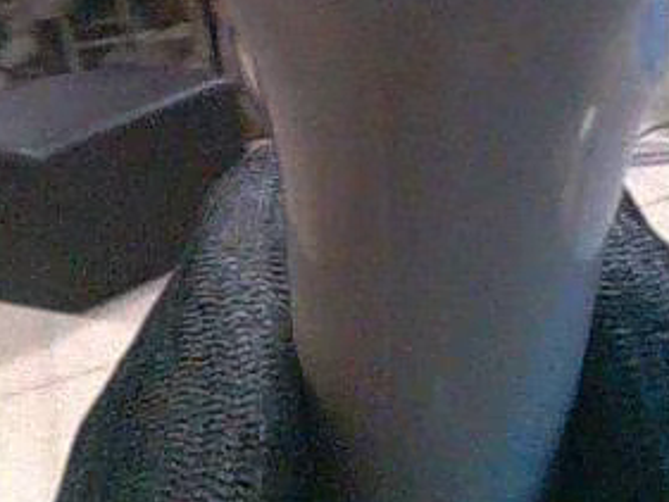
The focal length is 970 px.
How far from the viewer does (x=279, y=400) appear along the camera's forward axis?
0.06 metres

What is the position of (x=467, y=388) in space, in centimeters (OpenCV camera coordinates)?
(0.8, 0.8, 6.0)

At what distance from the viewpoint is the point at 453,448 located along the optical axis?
0.205ft

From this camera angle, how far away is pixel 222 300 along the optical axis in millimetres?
71

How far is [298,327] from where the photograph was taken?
66 millimetres

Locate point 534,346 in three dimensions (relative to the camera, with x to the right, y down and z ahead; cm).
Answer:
(1.2, 0.6, 6.1)

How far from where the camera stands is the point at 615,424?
62 mm

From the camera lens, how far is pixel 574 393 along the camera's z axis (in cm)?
6.6

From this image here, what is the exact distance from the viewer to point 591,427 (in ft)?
0.21

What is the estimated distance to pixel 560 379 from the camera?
2.49 inches

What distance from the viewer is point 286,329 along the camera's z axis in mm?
68
